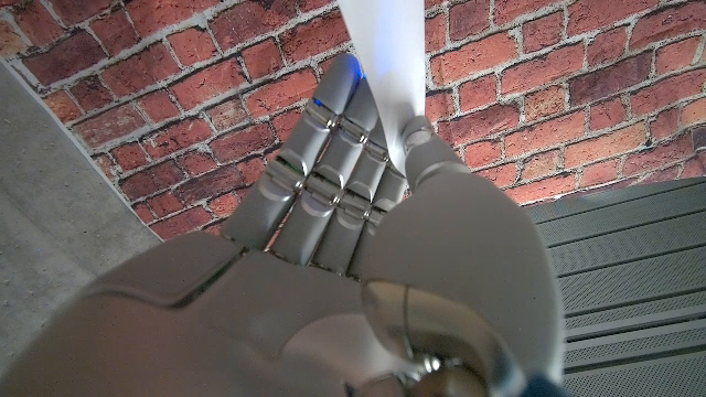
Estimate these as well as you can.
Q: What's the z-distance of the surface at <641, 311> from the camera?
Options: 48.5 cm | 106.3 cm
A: 106.3 cm
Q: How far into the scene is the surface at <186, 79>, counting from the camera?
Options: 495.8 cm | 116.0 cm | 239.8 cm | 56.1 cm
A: 56.1 cm
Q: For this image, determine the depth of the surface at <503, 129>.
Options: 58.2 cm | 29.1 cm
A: 58.2 cm
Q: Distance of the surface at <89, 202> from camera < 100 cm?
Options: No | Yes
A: Yes
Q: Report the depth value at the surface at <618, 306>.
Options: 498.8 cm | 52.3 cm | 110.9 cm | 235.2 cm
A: 110.9 cm
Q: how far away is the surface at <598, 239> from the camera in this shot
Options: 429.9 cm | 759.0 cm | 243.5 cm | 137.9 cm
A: 137.9 cm
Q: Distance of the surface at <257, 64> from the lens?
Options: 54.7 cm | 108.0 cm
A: 54.7 cm
